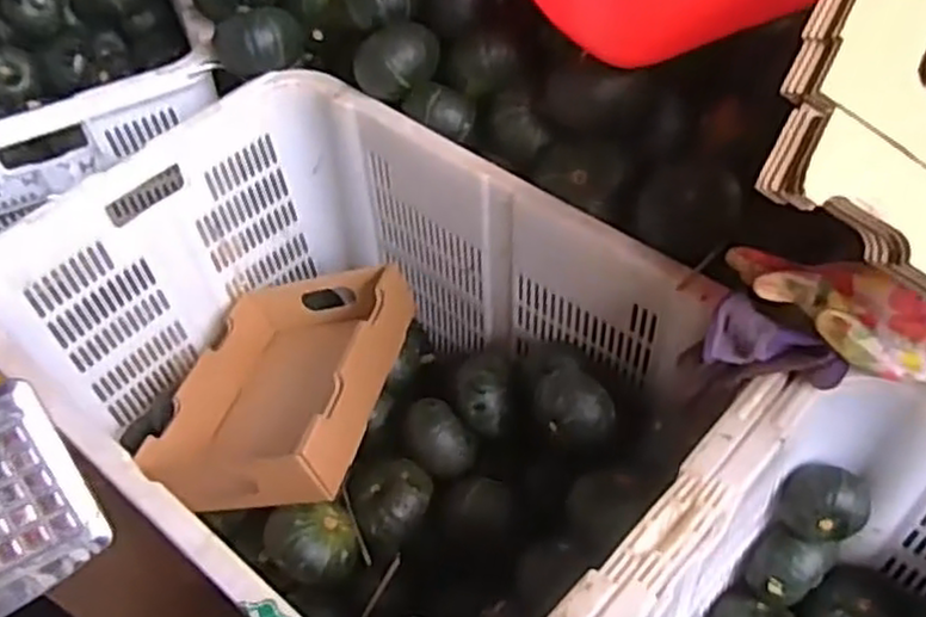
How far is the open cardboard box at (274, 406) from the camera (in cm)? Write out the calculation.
Opposite edges: (376, 267), (214, 512)
Real size ≈ 34.0 cm
Apparent size = √((376 − 214)² + (512 − 267)²) = 294 px
Focal length ≈ 840 px
Distance = focal length × real size ÷ apparent size = 840 × 34.0 ÷ 294 = 97.1 cm
